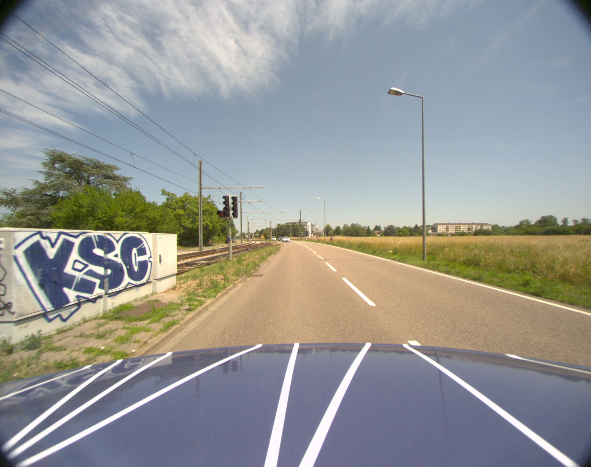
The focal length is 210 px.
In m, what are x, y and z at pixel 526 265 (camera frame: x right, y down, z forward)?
(7.59, 1.05, 6.86)

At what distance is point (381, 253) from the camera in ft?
53.2

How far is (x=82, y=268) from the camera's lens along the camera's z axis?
333 cm

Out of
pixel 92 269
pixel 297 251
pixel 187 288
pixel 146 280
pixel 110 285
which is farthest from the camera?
pixel 297 251

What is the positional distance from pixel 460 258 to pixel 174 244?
37.3 feet

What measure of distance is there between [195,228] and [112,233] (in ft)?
58.6

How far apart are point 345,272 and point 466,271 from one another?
4.70m

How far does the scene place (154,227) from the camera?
2553 cm

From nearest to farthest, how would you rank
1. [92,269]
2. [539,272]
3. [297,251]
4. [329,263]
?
[92,269] < [539,272] < [329,263] < [297,251]

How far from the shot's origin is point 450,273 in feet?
26.4

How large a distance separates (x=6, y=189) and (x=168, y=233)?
69.5 ft

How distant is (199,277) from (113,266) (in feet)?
11.3

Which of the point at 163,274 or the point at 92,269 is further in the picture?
the point at 163,274

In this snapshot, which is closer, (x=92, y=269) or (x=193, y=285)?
(x=92, y=269)

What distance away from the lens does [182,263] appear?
13592mm

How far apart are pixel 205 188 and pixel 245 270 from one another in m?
19.5

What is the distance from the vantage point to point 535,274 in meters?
5.90

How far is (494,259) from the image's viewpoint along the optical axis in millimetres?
7653

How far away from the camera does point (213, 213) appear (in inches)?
1663

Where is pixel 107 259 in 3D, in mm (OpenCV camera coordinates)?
(-3296, 453, 3739)

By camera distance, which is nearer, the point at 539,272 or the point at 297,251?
the point at 539,272

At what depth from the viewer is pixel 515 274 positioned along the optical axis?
675cm

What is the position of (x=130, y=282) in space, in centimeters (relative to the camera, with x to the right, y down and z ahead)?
(-328, 98, 424)
